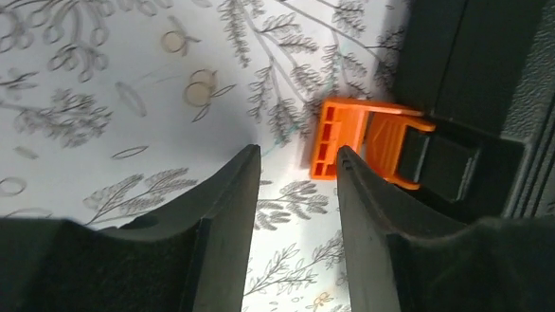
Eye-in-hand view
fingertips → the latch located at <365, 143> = 4 cm
